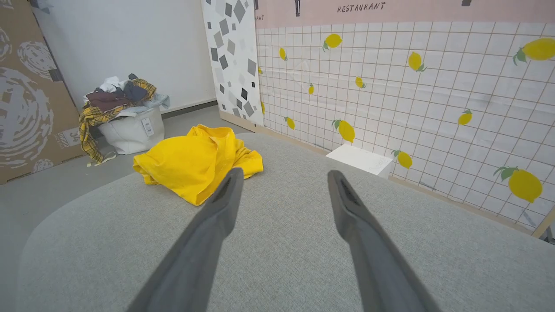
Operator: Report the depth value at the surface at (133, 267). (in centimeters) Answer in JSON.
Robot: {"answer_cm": 25}
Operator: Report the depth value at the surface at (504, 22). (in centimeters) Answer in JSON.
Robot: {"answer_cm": 50}
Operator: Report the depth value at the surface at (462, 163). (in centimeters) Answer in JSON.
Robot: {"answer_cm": 68}
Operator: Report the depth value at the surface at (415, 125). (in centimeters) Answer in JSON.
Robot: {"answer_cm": 75}
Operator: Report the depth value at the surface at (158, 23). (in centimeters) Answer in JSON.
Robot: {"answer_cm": 159}
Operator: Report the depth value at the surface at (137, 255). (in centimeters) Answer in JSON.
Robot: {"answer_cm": 26}
